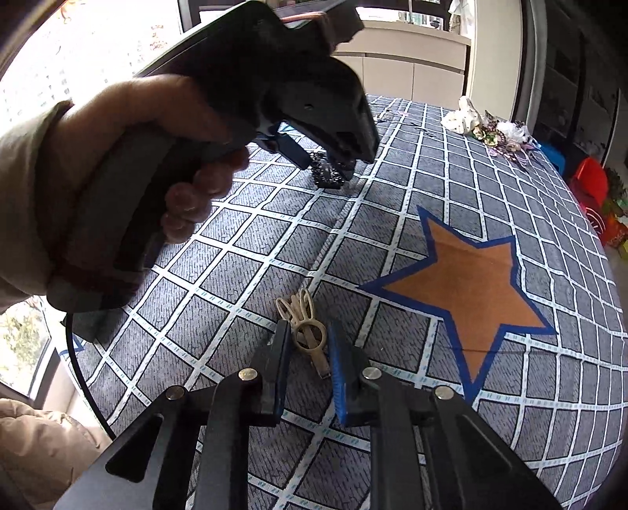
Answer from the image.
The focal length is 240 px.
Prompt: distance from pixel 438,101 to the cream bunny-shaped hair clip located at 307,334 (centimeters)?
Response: 146.1

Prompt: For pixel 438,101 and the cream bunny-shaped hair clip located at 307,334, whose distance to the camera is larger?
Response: pixel 438,101

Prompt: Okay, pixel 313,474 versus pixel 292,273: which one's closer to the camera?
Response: pixel 313,474

